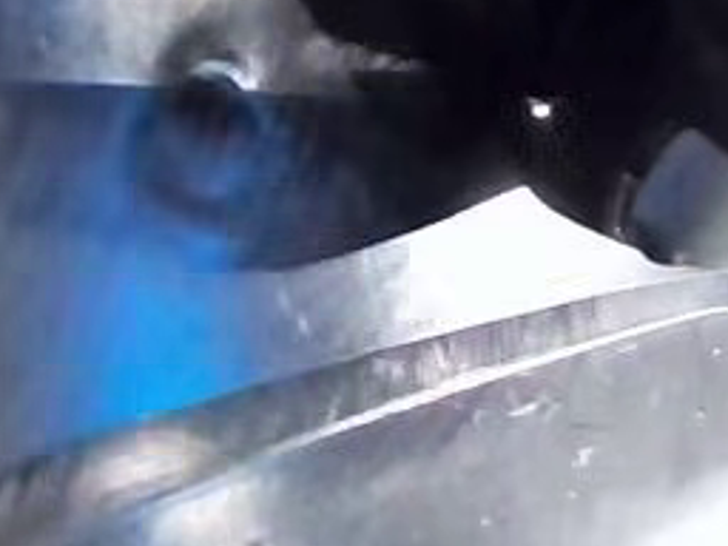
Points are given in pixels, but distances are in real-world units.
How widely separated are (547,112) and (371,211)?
0.022m

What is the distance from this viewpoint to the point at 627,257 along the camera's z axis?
0.390 feet

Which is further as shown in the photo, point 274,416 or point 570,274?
point 570,274

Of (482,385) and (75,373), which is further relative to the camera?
(482,385)

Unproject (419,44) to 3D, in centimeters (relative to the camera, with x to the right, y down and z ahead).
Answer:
(0.6, -2.4, 9.5)

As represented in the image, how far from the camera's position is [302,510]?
8.1cm

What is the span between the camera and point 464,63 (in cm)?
9.8

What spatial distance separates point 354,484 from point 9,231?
0.129ft

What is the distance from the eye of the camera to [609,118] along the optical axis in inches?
3.27

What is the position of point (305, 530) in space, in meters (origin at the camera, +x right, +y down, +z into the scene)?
(-0.005, 0.024, 0.081)

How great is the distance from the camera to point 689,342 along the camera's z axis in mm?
129

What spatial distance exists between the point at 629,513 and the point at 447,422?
35mm

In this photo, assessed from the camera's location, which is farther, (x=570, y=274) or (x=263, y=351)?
(x=570, y=274)

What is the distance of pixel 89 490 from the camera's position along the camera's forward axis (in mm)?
69

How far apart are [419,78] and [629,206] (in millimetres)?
26

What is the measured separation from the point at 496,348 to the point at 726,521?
0.055 meters

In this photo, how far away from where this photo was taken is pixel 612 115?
3.24 inches

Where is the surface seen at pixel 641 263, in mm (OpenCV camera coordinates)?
(37, -1, 121)

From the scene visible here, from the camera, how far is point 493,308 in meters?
0.102

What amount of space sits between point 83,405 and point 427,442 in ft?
0.123

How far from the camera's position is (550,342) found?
0.108 m
